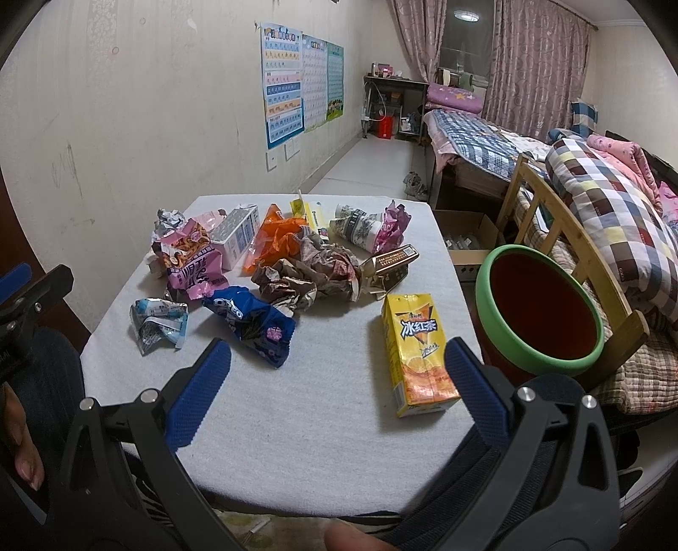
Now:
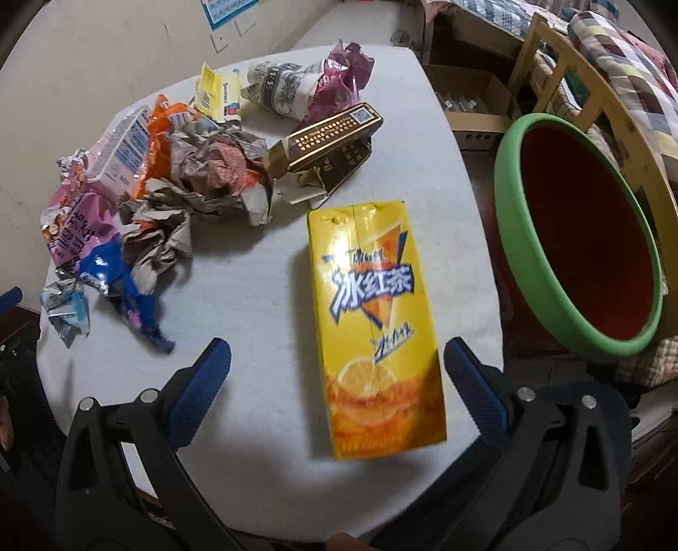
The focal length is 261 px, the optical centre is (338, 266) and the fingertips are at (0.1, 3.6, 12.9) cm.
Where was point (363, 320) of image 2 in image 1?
[415, 340]
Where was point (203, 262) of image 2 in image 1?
[308, 319]
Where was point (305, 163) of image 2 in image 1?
[383, 272]
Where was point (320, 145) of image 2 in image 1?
[390, 264]
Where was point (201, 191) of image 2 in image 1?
[327, 275]
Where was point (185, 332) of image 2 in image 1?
[292, 357]
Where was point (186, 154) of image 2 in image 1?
[314, 252]
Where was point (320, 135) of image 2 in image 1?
[389, 259]
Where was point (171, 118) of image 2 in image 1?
[301, 228]
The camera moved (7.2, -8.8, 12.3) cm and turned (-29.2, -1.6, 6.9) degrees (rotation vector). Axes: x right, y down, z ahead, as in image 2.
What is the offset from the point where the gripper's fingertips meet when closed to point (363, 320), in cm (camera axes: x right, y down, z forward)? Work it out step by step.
Same point in image 1: (415, 340)
Lens distortion: small
Corrected for the turn = (415, 340) rotated by (29.2, 1.6, -6.9) degrees = (423, 194)
Parallax in y = 194 - 320 = -126 px
Pixels from centre = 194 - 266 = -72 px
Depth = (focal length * move down - pixels from centre * move ahead) / parallax = (261 * (-8.8) - (-72) * 12.3) / (-126) = (-2296.8 - (-885.6)) / (-126) = -1411.2 / (-126) = 11.2 cm
Right of the camera = (x - centre x) * depth / focal length = (363 - 338) * 11.2 / 261 = 1.1 cm
Down from the camera = (y - centre y) * depth / focal length = (320 - 266) * 11.2 / 261 = 2.3 cm
From the fingertips = (right, down, depth) - fingertips = (1.1, 2.3, 11.2) - (0.1, 3.6, 12.9) = (1.0, -1.3, -1.7) cm
Between the fingers? maybe
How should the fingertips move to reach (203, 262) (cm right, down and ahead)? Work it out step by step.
Same point in image 1: (308, 319)
Lens distortion: too large to triangulate
Estimated depth ~ 17.7 cm
Right of the camera ~ -10.1 cm
Down from the camera ~ -0.3 cm
From the fingertips = (right, down, depth) - fingertips = (-10.1, -0.3, 17.7) - (0.1, 3.6, 12.9) = (-10.2, -3.9, 4.8) cm
Between the fingers? no
